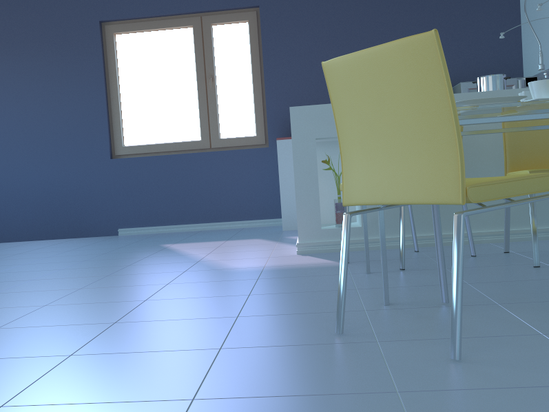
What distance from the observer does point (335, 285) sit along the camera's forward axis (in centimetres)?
231

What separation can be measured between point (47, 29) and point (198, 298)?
431 centimetres

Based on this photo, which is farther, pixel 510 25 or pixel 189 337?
pixel 510 25

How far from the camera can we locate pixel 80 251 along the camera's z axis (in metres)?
4.37

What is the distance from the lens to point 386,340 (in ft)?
4.95

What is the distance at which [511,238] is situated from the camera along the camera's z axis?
128 inches

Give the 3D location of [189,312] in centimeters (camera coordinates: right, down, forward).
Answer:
(-28, 35, 199)

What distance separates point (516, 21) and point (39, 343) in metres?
4.97

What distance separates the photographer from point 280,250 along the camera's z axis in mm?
3578

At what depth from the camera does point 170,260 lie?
11.4 feet

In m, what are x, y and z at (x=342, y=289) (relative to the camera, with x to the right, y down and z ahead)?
(0.17, 0.22, 1.58)

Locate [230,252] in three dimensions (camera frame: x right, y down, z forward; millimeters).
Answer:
(-264, 278, 3642)

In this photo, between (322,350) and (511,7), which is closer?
(322,350)

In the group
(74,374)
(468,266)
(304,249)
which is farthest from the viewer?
(304,249)

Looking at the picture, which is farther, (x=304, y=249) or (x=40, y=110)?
(x=40, y=110)

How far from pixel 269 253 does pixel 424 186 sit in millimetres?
2159

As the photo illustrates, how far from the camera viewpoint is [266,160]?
553 centimetres

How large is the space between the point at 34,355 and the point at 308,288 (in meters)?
1.04

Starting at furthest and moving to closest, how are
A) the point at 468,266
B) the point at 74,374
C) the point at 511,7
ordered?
the point at 511,7 > the point at 468,266 > the point at 74,374

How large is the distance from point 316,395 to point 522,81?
4.49 m

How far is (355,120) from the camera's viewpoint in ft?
4.91

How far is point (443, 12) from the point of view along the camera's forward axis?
17.6 ft

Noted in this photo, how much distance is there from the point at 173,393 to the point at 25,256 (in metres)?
3.39
